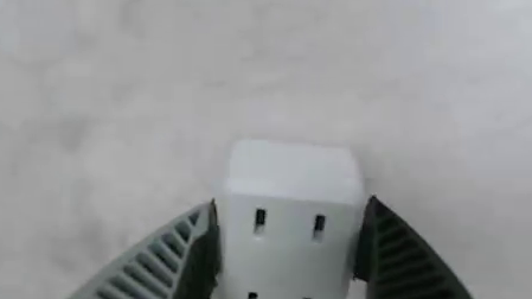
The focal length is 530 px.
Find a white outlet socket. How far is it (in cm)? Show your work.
Pixel: (288, 246)
Edges: (222, 245), (353, 257)
Size in the image = sqrt((353 - 222)^2 + (257 - 245)^2) = 132 px
Actual size ≈ 2.7 cm
Depth = focal length * actual size / size in the image = 530 * 2.7 / 132 = 10.8 cm
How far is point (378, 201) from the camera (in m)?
0.119
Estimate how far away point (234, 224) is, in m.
0.109
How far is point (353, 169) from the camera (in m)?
0.111
